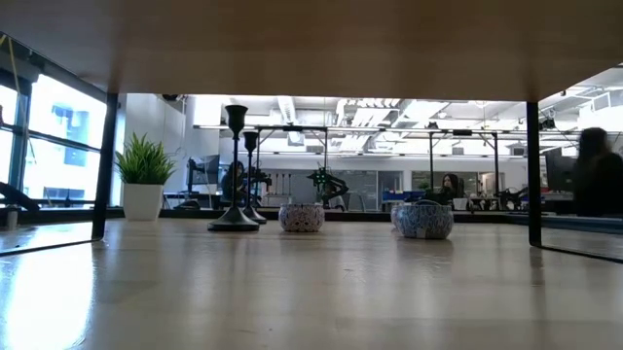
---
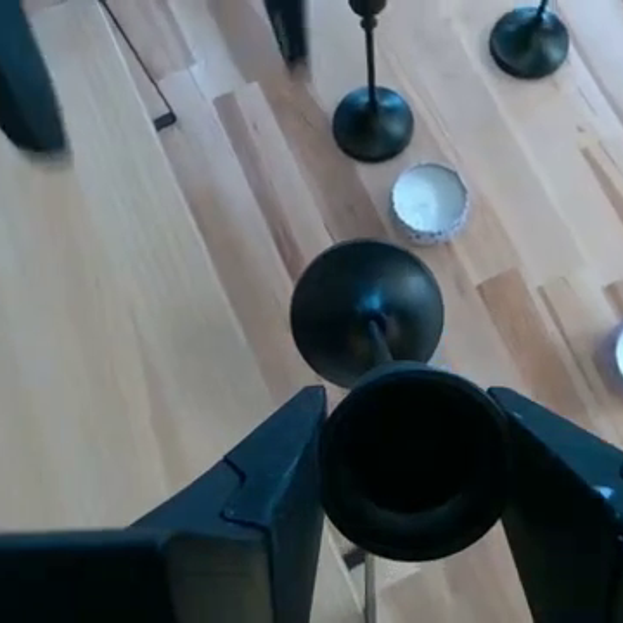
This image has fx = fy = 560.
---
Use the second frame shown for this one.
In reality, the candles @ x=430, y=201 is 61 millimeters wide.
